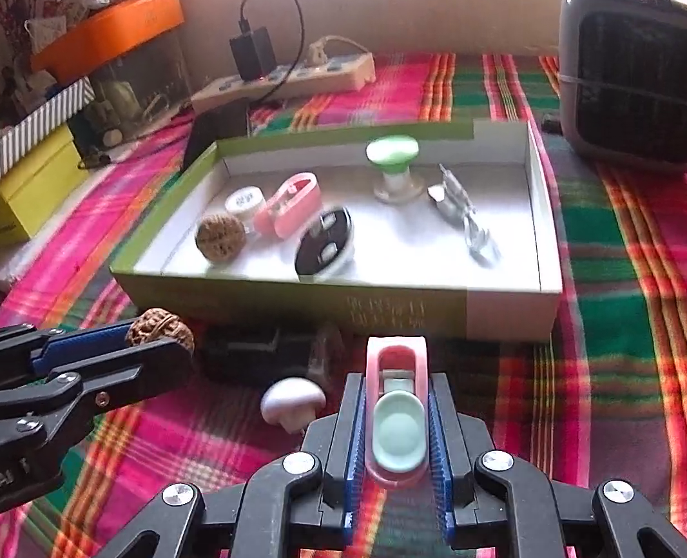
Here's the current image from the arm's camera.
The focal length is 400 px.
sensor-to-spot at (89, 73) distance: 17.6in.
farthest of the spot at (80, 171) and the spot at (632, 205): The spot at (80, 171).
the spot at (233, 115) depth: 16.6in.
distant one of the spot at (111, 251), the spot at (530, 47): The spot at (530, 47).
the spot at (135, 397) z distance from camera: 4.5in.
